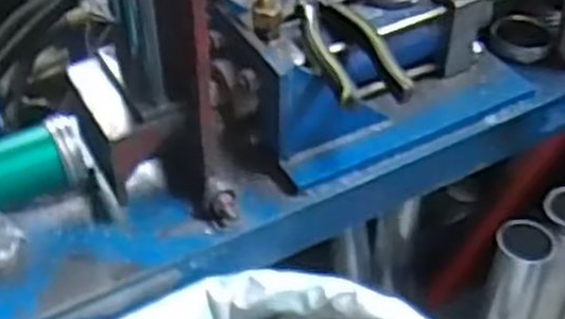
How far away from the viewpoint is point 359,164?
2.262 ft

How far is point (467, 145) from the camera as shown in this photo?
0.737 meters

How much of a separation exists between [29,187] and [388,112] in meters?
0.307

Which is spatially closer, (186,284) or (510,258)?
(186,284)

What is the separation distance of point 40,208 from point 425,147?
1.070 feet

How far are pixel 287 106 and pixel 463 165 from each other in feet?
0.655

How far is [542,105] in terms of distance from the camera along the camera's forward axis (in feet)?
2.489

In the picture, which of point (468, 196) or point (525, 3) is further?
point (468, 196)

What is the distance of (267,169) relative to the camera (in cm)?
68.4

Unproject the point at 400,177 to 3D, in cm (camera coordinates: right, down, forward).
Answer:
(9.9, 1.4, 70.9)

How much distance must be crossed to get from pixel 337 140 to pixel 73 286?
0.244 m

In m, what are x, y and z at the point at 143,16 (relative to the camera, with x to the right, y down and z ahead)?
(-0.093, -0.096, 0.539)

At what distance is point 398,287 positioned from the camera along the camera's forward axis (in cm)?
104.3

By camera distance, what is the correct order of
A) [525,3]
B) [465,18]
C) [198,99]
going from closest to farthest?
[198,99]
[465,18]
[525,3]

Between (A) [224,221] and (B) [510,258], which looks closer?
(A) [224,221]

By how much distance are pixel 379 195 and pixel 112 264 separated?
234 mm

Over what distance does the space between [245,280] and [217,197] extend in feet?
0.226

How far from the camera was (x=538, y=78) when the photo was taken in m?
0.767

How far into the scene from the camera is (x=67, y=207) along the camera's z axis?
0.653m

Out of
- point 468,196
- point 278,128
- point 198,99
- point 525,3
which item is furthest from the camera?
point 468,196

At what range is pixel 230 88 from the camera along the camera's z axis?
0.651 meters

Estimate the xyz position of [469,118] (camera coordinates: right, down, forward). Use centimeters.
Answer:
(16.2, -3.6, 73.0)

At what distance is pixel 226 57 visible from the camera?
0.664 m
